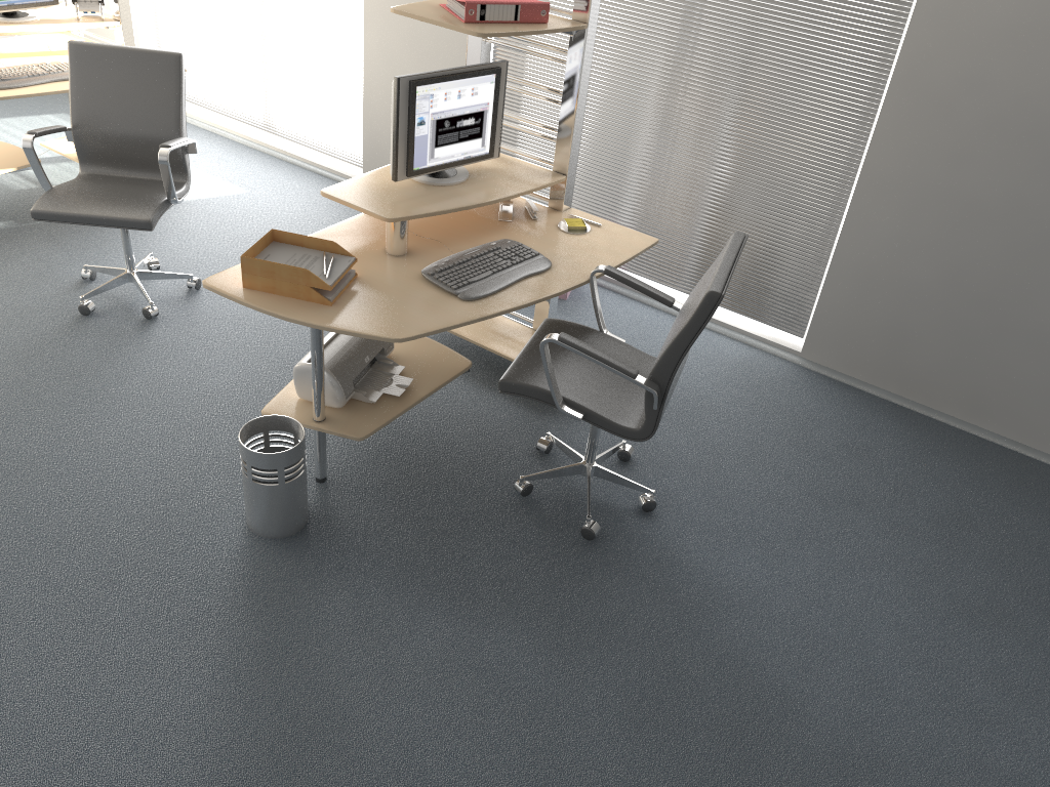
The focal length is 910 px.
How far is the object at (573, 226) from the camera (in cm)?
363.2
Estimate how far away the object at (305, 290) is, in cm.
303.0
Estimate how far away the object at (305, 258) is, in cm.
299.8
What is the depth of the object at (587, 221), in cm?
369.7
